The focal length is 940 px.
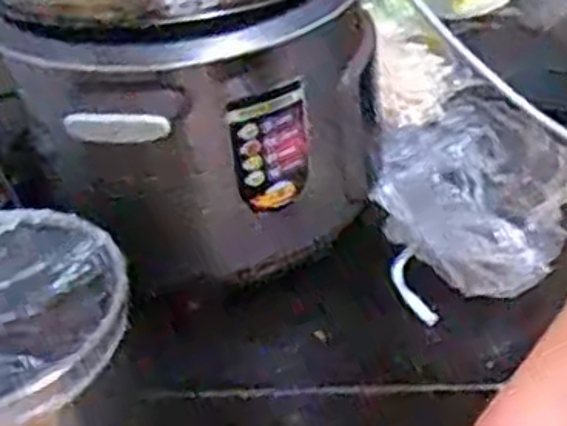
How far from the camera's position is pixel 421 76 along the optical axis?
81.5 cm

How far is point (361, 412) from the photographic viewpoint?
62.8 cm

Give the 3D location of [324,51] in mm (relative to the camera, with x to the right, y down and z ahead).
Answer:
(27, -107, 623)

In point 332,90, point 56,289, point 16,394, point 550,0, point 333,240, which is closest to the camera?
point 16,394

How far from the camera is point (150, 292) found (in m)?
0.691

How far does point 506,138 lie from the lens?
761 mm

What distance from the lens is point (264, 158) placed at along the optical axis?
2.094ft

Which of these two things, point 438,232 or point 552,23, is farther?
point 552,23

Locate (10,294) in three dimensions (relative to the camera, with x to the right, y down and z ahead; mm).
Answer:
(-160, 47, 573)

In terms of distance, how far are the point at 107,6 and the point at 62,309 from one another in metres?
0.183

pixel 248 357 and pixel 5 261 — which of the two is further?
pixel 248 357

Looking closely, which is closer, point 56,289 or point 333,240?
point 56,289

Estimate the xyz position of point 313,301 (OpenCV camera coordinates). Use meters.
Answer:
(0.023, 0.065, 0.698)

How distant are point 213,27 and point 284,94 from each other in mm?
72

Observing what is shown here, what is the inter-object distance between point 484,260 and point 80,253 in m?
0.270

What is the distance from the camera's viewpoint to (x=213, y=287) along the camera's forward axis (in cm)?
70.0

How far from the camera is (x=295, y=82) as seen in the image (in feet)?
2.029

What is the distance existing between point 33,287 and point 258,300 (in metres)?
0.179

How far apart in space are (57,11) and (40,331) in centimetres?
19.3

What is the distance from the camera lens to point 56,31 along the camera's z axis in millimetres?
584

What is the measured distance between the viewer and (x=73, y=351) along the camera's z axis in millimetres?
528

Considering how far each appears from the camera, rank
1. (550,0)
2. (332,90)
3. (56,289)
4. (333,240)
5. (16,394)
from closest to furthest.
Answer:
(16,394)
(56,289)
(332,90)
(333,240)
(550,0)

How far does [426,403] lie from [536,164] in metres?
0.246
